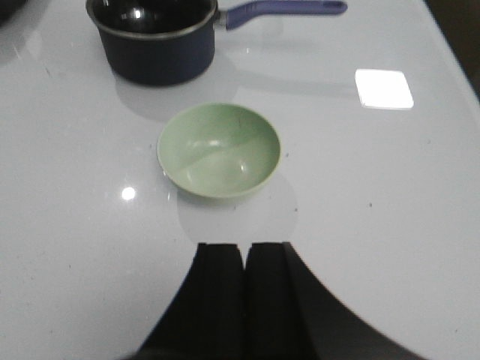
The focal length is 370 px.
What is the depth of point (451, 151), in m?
0.497
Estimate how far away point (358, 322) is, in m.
0.078
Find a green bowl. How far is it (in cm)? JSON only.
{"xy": [219, 149], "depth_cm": 47.4}
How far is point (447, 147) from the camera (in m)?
0.500
